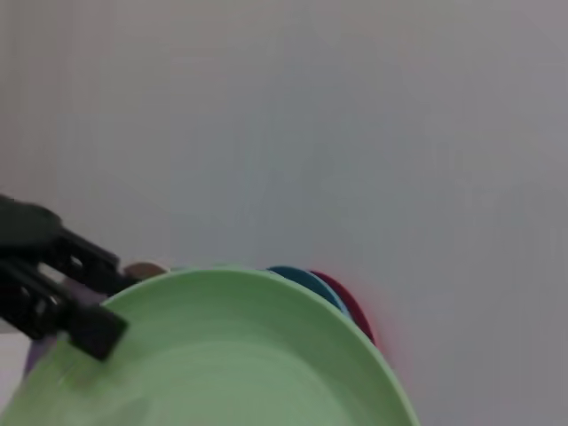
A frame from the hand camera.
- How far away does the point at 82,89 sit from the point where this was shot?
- 0.74 m
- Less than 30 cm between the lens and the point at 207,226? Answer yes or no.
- no
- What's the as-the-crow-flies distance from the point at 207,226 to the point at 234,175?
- 0.07 m
